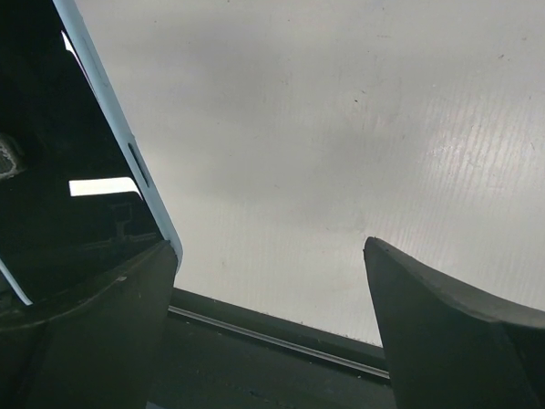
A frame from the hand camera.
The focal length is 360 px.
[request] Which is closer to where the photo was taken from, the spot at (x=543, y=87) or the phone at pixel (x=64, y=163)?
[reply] phone at pixel (x=64, y=163)
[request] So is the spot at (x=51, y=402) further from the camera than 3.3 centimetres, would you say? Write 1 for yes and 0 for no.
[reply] 1
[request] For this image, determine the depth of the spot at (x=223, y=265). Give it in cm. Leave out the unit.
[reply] 36.5
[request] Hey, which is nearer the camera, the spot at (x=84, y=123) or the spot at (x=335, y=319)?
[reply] spot at (x=84, y=123)
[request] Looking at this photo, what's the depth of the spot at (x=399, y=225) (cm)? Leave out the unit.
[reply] 30.0
